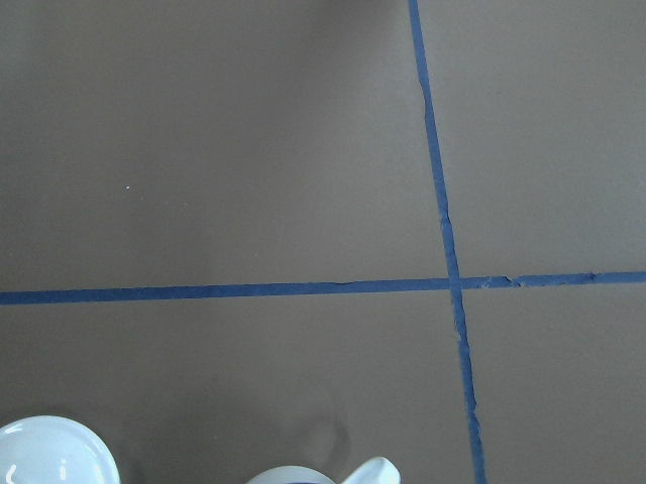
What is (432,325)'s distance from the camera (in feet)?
1.26

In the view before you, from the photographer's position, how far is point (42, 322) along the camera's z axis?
0.35 m

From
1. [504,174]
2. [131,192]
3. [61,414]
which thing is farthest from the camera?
[504,174]

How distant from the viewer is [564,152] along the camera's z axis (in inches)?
17.47

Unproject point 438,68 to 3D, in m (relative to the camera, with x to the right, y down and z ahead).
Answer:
(0.111, -0.171, 0.453)

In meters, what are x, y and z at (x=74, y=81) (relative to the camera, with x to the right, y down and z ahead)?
(-0.216, -0.142, 0.405)

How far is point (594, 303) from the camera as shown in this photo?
40.5 cm

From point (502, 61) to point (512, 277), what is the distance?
0.722 feet

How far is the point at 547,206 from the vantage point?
426 mm

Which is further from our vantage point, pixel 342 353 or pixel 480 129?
pixel 480 129

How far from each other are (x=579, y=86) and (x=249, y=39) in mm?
328

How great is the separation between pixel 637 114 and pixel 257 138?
377 millimetres

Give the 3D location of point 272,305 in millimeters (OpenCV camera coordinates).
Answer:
(-41, 48, 372)

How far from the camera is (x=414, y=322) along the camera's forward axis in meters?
0.38

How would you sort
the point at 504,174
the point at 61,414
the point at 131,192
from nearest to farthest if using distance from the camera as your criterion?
1. the point at 61,414
2. the point at 131,192
3. the point at 504,174

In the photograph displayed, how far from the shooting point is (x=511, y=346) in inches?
15.20

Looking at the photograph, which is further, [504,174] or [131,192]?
[504,174]

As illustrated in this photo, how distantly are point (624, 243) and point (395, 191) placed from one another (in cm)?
21.6

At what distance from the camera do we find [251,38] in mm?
438

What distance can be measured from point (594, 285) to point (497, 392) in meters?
0.13

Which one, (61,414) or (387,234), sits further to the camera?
(387,234)

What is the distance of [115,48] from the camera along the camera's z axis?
0.42m

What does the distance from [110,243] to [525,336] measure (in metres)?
0.34
